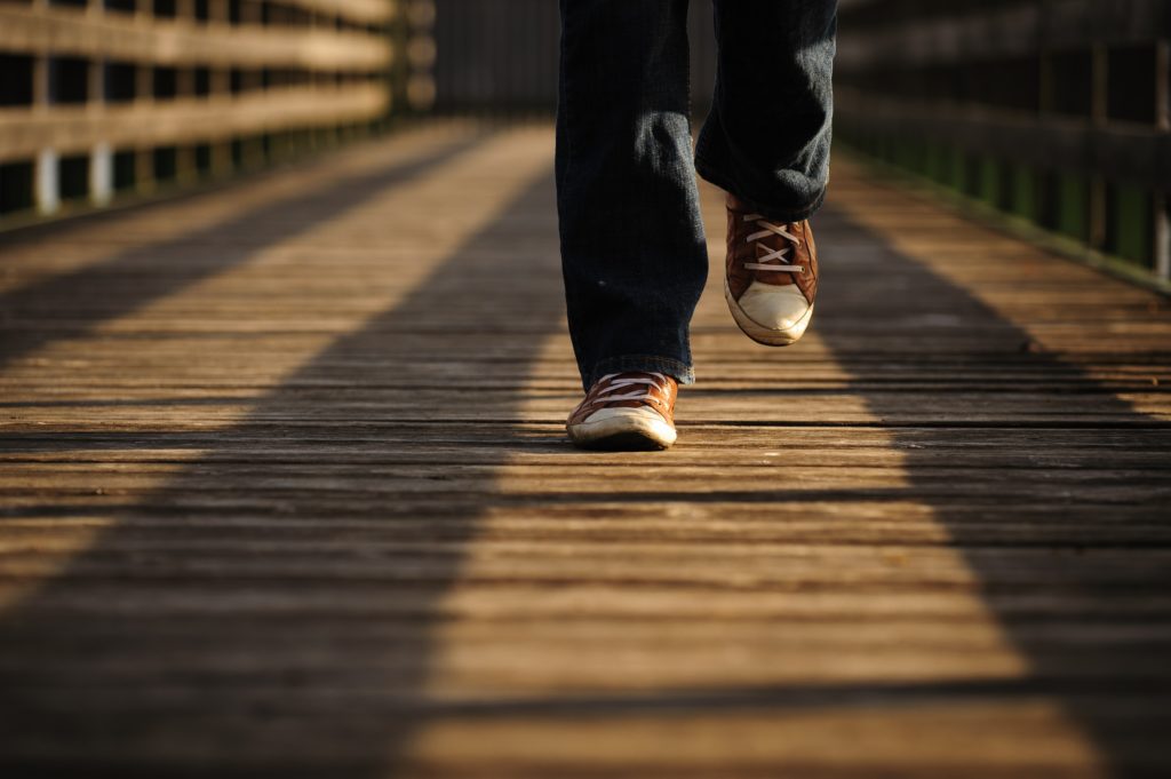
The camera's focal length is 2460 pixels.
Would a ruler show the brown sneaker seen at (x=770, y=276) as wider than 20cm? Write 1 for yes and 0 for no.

0

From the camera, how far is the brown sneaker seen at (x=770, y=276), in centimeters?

Roughly 262.7cm.

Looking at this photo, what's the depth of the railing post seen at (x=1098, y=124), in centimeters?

Looks like 420.2cm.

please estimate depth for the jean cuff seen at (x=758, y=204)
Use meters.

2.630m from the camera.

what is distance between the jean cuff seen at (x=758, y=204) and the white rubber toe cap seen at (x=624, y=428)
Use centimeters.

It's about 36.6cm.

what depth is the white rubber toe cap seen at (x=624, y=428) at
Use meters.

Roughly 2.392m from the viewpoint.

